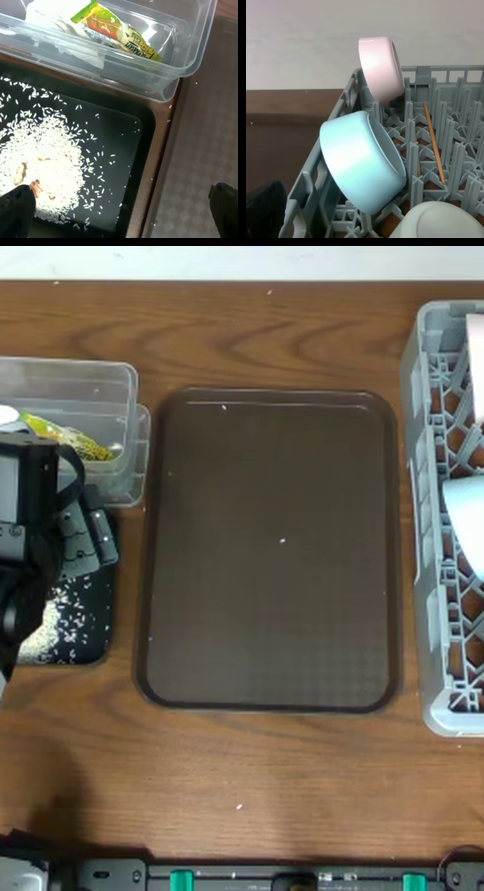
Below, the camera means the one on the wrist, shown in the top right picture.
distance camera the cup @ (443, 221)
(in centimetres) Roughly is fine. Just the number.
12
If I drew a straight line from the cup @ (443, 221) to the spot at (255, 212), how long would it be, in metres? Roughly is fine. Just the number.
0.10
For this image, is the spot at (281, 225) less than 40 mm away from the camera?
No.
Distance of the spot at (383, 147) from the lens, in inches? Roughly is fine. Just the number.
9
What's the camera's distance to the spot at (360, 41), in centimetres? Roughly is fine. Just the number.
33
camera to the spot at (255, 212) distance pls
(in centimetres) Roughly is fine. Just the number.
8
